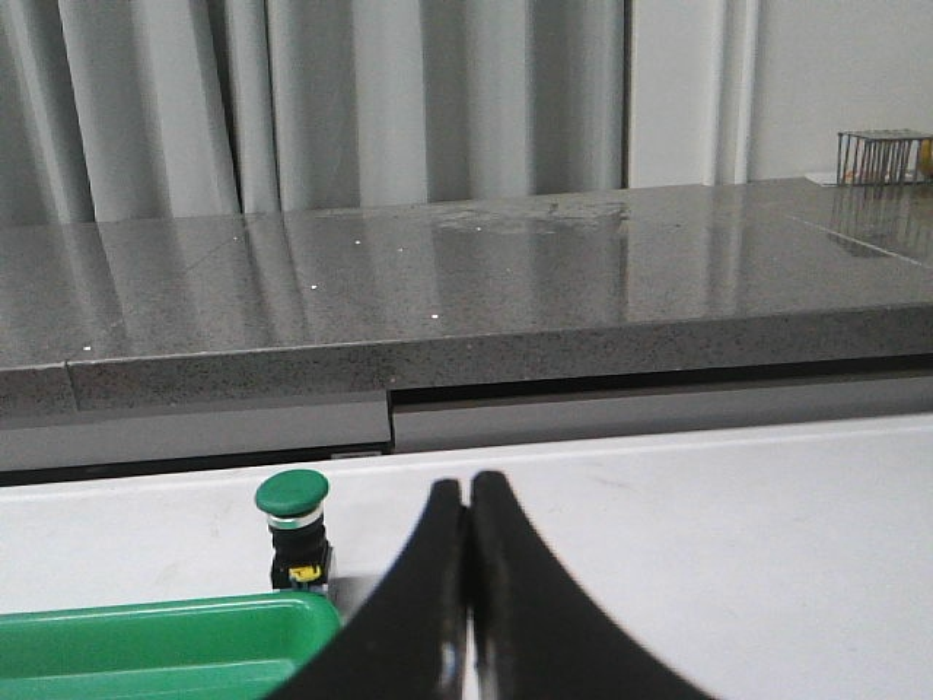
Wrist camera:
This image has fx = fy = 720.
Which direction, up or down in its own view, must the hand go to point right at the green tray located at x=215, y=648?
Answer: down
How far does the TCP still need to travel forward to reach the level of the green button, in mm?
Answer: 227
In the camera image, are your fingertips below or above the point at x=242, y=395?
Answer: below
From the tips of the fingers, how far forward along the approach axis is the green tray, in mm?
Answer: 192
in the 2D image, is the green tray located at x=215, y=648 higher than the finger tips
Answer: no
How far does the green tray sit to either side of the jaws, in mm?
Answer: 131 to the left
